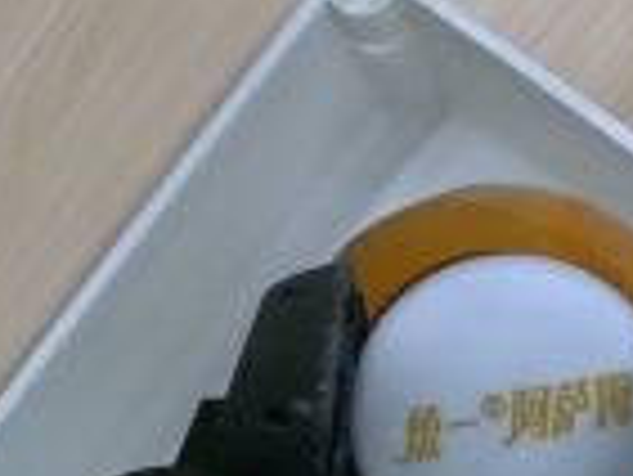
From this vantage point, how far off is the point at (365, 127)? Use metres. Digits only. 0.335
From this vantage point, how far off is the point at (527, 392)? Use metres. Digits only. 0.089
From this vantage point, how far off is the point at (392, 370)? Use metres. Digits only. 0.091
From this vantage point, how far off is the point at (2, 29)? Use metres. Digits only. 0.383
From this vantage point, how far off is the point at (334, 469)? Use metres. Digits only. 0.081
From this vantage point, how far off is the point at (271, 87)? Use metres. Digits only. 0.273
